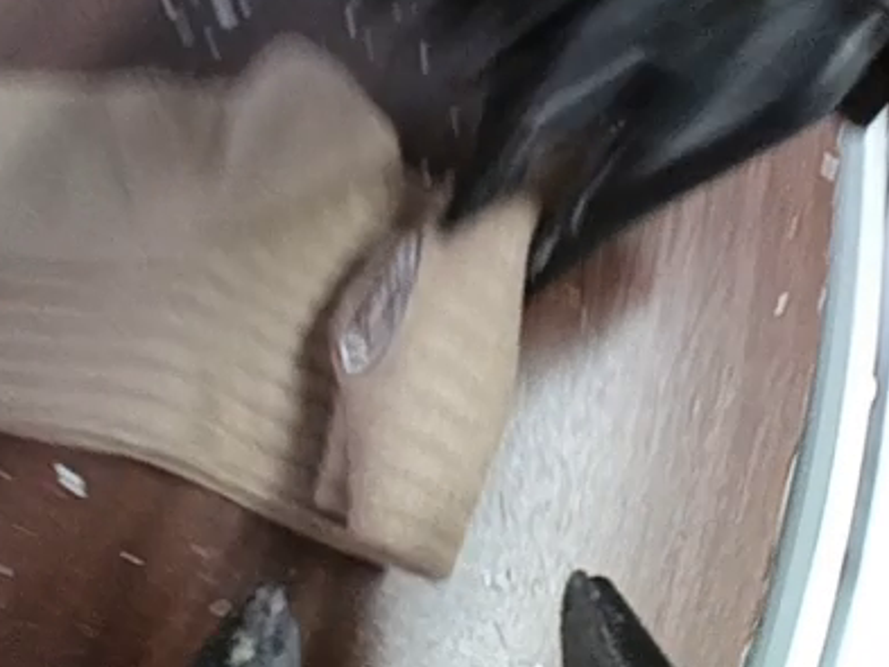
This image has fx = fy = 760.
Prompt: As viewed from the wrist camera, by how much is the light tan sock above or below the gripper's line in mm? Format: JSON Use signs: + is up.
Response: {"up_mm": 16}

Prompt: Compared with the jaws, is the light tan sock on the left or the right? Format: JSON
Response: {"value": "left"}

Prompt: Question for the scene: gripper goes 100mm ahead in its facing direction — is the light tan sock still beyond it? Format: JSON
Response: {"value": false}

